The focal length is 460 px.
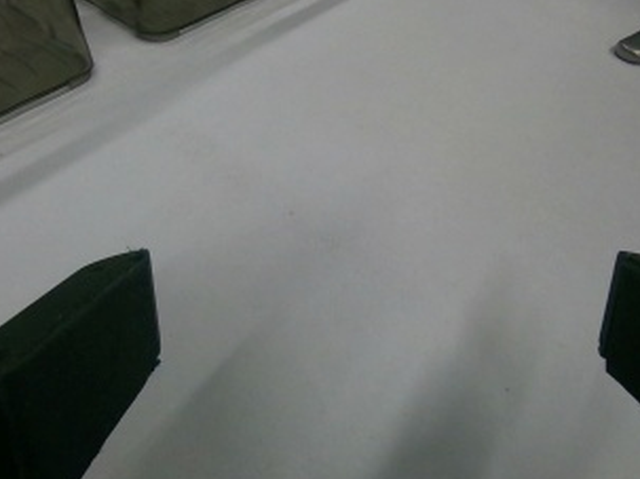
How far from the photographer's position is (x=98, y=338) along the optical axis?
0.219 ft

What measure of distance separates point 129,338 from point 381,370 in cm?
6.9

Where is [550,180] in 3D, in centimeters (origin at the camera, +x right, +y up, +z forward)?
(8.9, 2.3, 17.3)

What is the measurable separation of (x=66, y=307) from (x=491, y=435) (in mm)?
102

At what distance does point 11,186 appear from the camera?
0.145m

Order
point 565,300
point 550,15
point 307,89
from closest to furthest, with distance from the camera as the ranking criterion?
point 565,300, point 307,89, point 550,15

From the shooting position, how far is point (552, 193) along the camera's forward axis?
169 millimetres

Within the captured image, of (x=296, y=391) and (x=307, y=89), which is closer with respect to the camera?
(x=296, y=391)

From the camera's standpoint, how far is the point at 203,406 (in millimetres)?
113

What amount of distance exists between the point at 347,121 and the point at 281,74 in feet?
0.122

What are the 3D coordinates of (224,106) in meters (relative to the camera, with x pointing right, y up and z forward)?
(-0.036, 0.051, 0.176)

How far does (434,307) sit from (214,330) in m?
0.063

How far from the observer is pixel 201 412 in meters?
0.112

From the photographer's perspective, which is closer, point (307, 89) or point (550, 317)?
point (550, 317)

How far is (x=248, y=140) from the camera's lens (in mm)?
167

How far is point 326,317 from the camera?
13.0cm

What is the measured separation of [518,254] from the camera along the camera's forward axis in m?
0.150

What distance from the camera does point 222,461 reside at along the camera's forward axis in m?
0.106

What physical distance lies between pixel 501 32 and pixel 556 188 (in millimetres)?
109

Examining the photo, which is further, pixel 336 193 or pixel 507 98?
pixel 507 98

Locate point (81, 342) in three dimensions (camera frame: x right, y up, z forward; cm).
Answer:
(-3.2, -1.4, 6.3)

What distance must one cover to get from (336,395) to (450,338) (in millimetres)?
37

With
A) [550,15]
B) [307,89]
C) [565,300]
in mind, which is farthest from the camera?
[550,15]
